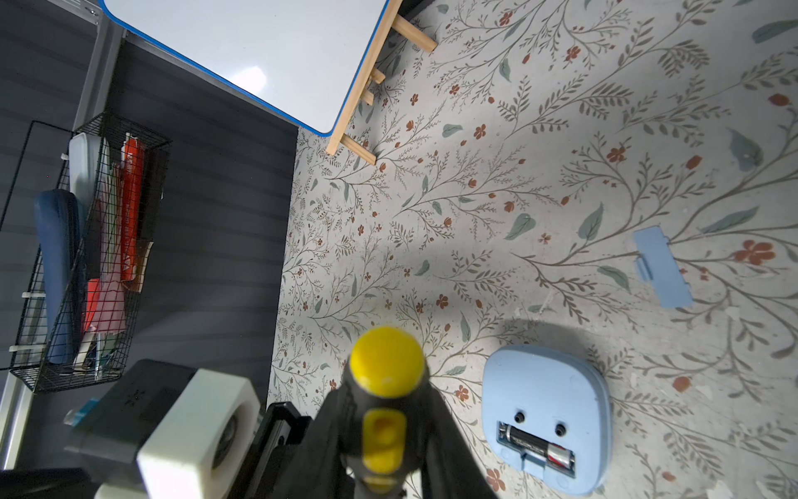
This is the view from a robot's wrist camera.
Operator: Depth of the yellow knob near (386,359) from the viewer? No need to be exact.
Robot: about 3 inches
